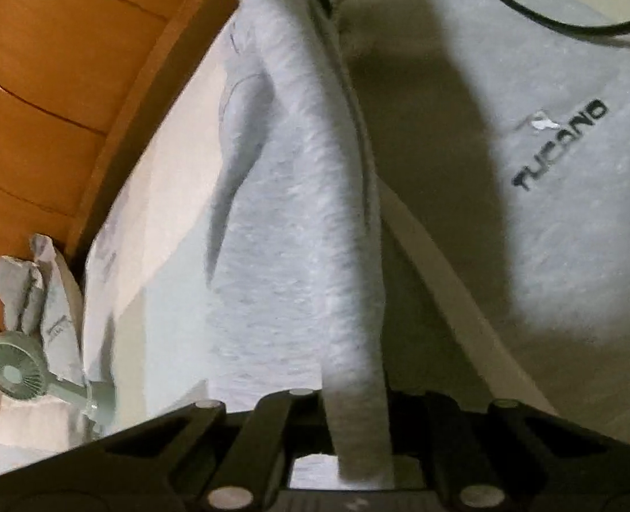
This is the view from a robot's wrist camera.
Of the spot at pixel 195,173 and the spot at pixel 300,404, nearest the camera position is the spot at pixel 300,404.
Of the spot at pixel 502,350 and the spot at pixel 435,54, nearest the camera position is the spot at pixel 502,350.
Of the spot at pixel 151,384 and the spot at pixel 159,430, nearest the camera position is the spot at pixel 159,430.
